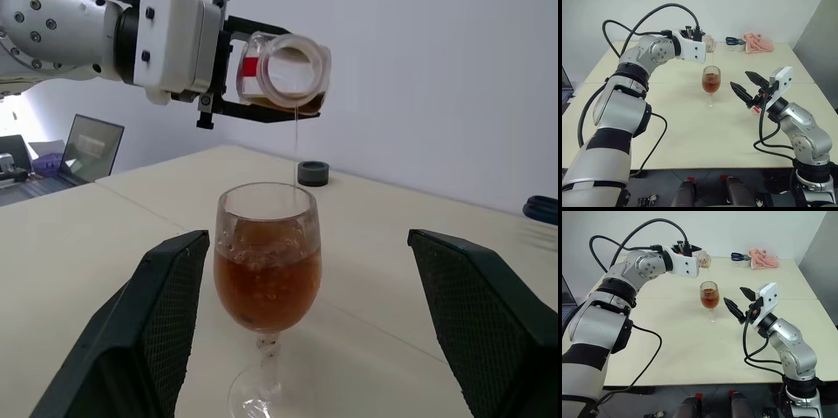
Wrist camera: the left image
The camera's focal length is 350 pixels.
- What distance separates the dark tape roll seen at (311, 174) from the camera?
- Estimated at 0.683 meters.
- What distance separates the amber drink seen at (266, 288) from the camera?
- Estimated at 0.205 meters.
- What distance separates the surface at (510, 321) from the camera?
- Estimated at 0.061 meters.
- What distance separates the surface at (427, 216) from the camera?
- Estimated at 0.557 meters.
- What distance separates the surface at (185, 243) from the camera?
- Estimated at 0.086 meters.
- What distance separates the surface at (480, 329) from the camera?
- Estimated at 0.069 meters.
